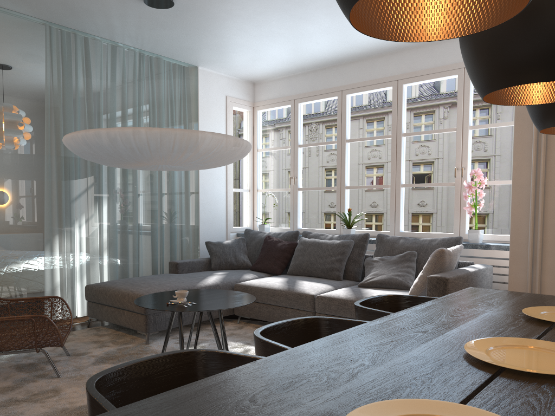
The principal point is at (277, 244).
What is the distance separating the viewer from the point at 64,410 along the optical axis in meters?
2.61

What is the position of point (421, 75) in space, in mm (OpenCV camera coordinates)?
(1461, -1710, 4848)

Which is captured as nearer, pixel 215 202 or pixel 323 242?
pixel 323 242

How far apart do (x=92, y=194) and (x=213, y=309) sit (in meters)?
2.36

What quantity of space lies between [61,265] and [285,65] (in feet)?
10.8

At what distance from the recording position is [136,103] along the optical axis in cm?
502

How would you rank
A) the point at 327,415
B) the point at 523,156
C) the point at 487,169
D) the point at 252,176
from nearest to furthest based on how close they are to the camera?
1. the point at 327,415
2. the point at 523,156
3. the point at 252,176
4. the point at 487,169

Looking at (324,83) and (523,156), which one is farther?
(324,83)

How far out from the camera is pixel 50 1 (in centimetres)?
390

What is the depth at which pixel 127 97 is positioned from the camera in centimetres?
494

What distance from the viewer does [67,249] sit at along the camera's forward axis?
453cm

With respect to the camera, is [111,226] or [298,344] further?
[111,226]

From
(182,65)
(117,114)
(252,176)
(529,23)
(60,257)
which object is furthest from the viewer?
(252,176)

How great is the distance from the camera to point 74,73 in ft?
14.8

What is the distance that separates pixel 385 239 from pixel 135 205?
8.54 ft

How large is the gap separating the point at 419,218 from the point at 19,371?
60198 millimetres

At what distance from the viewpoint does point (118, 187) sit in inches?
193

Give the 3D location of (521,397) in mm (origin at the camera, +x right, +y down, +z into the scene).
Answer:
(545, 345, 1073)

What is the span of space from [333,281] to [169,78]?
9.52 feet

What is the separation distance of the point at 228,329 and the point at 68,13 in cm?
309

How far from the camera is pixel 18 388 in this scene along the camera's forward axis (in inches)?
115

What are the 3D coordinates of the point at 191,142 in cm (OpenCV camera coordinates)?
(-59, -70, 331)

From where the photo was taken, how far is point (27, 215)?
4242mm
